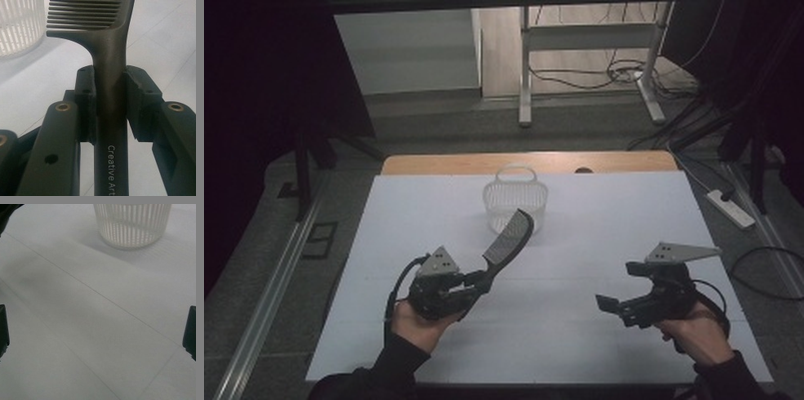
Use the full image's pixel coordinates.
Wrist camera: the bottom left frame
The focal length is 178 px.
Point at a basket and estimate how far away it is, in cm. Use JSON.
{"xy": [132, 222], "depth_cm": 27.3}
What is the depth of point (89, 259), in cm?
33.1
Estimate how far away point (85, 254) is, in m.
0.342
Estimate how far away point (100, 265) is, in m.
0.315
